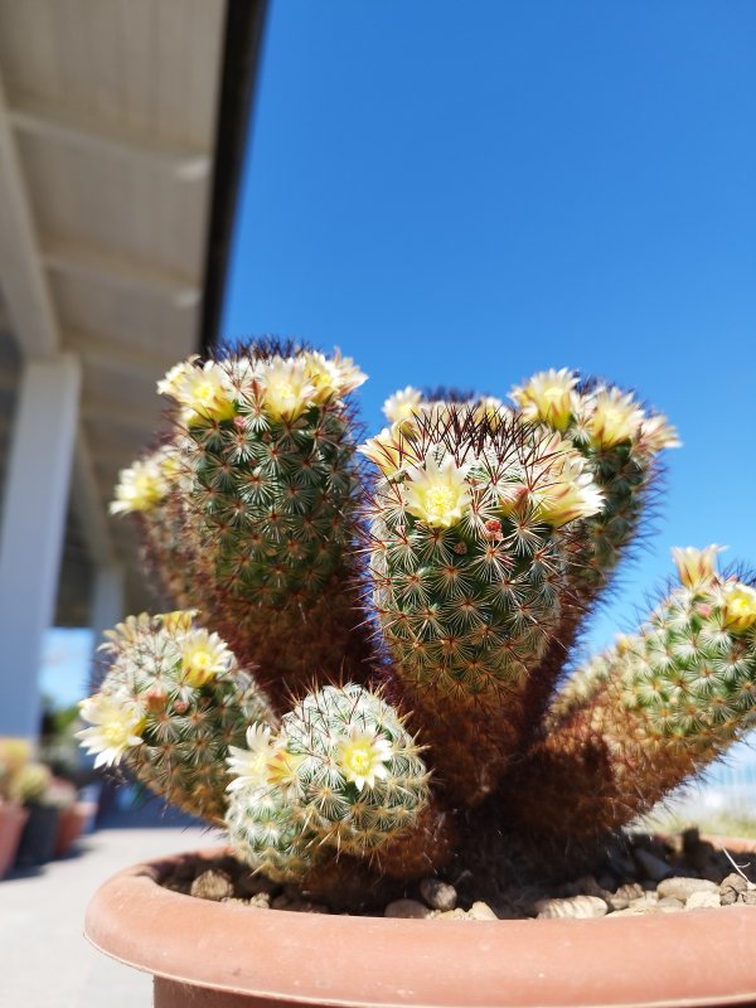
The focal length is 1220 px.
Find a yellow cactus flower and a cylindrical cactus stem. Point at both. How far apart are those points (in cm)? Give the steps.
Yellow cactus flower: pixel (199, 391), depth ≈ 35.9 cm
Cylindrical cactus stem: pixel (471, 575), depth ≈ 30.3 cm
Difference in the image plane ≈ 9.1 cm
Depth difference = 35.9 - 30.3 = 5.6 cm
Total distance = √(difference in the image plane² + depth difference²) = √(9.1² + 5.6²) = 10.7 cm
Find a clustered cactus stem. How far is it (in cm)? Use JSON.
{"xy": [272, 507], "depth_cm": 35.5}
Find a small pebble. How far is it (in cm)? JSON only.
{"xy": [572, 907], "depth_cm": 33.9}
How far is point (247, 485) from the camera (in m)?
0.35
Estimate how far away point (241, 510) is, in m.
0.35
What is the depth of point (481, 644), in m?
0.31
